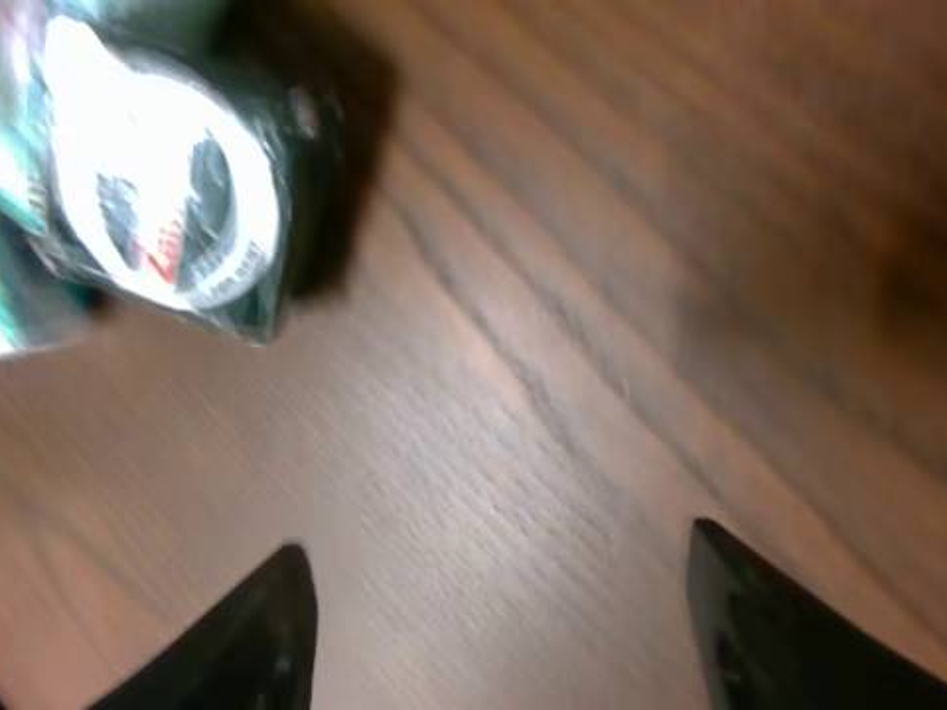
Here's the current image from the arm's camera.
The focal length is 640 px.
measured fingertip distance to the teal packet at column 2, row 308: 19.7 centimetres
